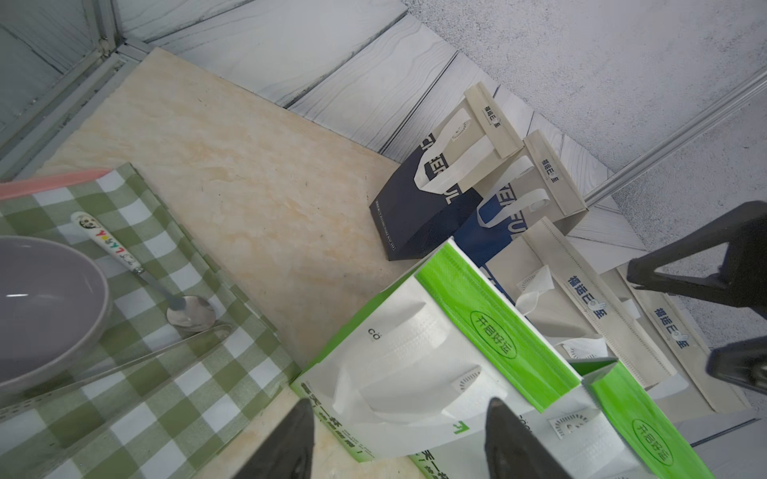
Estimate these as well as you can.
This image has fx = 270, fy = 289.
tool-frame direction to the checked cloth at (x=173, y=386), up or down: Down.
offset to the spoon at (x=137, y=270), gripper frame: 26.2 cm to the left, 5.0 cm down, 17.6 cm forward.
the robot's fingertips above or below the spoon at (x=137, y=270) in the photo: Below.
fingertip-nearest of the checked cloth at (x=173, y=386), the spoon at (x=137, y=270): The checked cloth.
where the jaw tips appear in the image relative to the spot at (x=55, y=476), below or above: Above.
